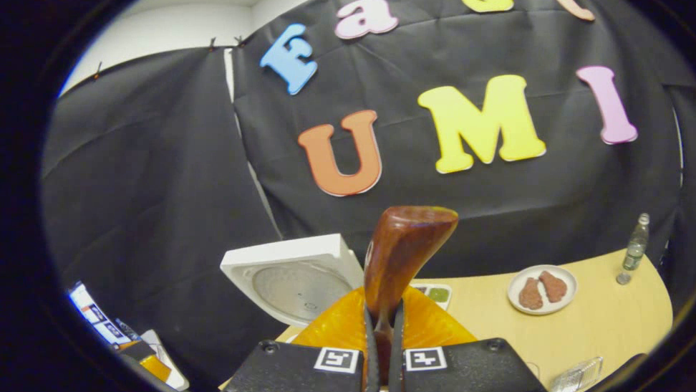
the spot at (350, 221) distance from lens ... 82.7 cm.
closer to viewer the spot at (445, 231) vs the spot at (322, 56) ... The spot at (445, 231).
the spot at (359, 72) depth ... 68.3 cm.
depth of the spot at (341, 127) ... 75.5 cm.
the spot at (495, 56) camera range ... 47.4 cm.
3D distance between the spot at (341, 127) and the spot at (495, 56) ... 59.2 cm.
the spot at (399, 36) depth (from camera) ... 59.2 cm.
